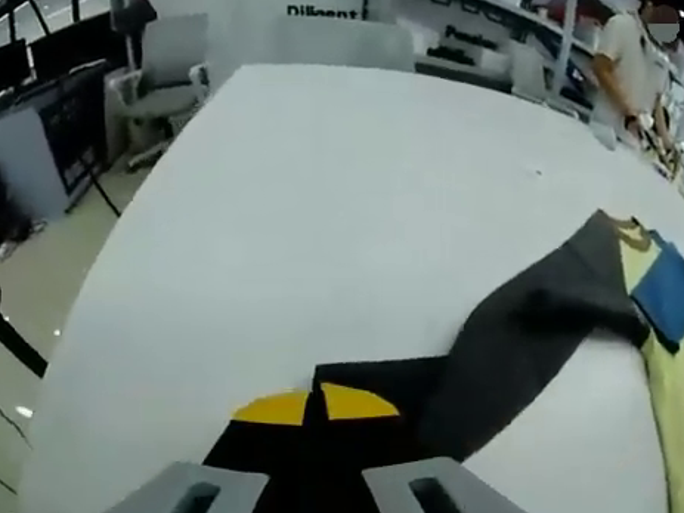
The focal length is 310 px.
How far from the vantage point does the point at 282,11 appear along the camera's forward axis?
176.9 centimetres

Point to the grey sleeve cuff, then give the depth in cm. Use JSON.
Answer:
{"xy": [412, 383], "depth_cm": 13.9}

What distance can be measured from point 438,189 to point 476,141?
19.8 cm

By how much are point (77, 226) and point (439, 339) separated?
1841 mm

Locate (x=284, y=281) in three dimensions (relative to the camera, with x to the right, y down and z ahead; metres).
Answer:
(-0.035, 0.016, 0.191)

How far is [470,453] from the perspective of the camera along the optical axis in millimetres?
121

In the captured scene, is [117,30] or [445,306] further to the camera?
[117,30]

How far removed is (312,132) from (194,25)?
1.777 m

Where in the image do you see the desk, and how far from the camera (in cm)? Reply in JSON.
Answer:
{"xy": [315, 188], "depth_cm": 27.0}

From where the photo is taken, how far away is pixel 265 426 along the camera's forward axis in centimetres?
8.0

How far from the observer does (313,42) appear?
2.537ft

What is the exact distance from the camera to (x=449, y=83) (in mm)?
767

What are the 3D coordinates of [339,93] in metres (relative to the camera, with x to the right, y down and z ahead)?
(0.001, -0.297, 0.522)

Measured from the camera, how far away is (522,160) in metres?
0.394

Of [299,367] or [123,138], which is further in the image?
[123,138]

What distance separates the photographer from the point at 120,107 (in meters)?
1.340

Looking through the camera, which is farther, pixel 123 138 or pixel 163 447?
pixel 123 138

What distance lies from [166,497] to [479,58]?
252.0cm

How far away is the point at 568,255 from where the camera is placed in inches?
9.31

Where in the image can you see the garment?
(681, 337)
